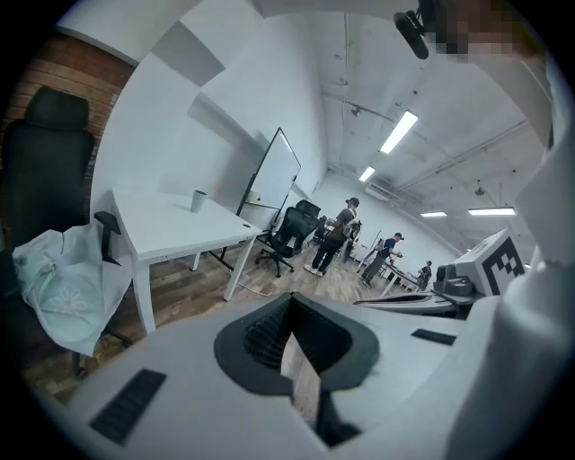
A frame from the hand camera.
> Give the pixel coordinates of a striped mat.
I'd need a view that shows the striped mat, and this one doesn't.
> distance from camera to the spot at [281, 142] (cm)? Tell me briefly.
I'd estimate 139.2 cm.
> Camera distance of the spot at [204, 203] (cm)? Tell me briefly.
92.8 cm.
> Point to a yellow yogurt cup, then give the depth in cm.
The camera can't see the yellow yogurt cup from here.
